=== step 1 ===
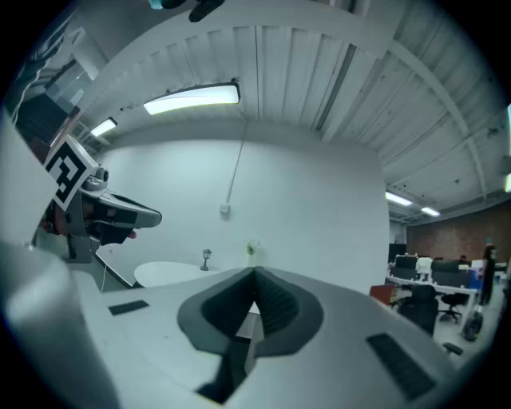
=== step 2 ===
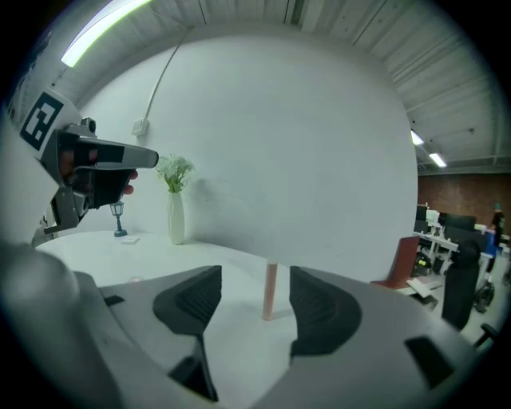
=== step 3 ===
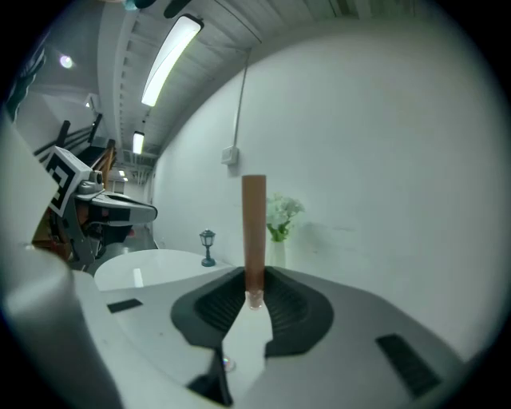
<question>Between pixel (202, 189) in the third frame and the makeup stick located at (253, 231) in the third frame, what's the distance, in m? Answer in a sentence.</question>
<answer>The makeup stick located at (253, 231) in the third frame lies at a distance from pixel (202, 189) in the third frame of about 0.826 metres.</answer>
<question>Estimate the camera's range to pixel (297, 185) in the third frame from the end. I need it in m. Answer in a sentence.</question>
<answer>The camera depth at pixel (297, 185) in the third frame from the end is 1.186 metres.</answer>
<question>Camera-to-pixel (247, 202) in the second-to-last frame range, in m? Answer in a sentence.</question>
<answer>The range from the camera to pixel (247, 202) in the second-to-last frame is 0.496 metres.</answer>
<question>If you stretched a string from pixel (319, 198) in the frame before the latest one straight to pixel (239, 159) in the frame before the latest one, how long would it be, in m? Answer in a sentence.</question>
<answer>The distance of pixel (319, 198) in the frame before the latest one from pixel (239, 159) in the frame before the latest one is about 0.388 metres.</answer>
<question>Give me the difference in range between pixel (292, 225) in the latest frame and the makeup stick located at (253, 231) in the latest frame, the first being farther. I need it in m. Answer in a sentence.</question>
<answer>The additional distance from the camera to pixel (292, 225) in the latest frame, beyond the makeup stick located at (253, 231) in the latest frame, is 0.320 metres.</answer>
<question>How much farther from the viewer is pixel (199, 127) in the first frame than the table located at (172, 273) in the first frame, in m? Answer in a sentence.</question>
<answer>The camera's distance to pixel (199, 127) in the first frame is greater than its distance to the table located at (172, 273) in the first frame by 0.780 metres.</answer>
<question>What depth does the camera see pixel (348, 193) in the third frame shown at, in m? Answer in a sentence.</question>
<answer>In camera coordinates, pixel (348, 193) in the third frame shown has a depth of 0.302 metres.</answer>
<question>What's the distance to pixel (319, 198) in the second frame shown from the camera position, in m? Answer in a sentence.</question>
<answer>Pixel (319, 198) in the second frame shown appears at a camera distance of 0.501 metres.</answer>
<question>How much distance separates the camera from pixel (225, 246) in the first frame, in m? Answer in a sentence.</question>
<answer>The depth of pixel (225, 246) in the first frame is 1.062 metres.</answer>
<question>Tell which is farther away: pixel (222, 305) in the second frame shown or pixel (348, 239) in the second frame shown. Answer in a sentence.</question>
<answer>Between pixel (222, 305) in the second frame shown and pixel (348, 239) in the second frame shown, the one lying at greater depth is pixel (348, 239) in the second frame shown.</answer>
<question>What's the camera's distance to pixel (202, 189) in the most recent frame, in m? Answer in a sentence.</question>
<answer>The camera depth at pixel (202, 189) in the most recent frame is 0.806 metres.</answer>
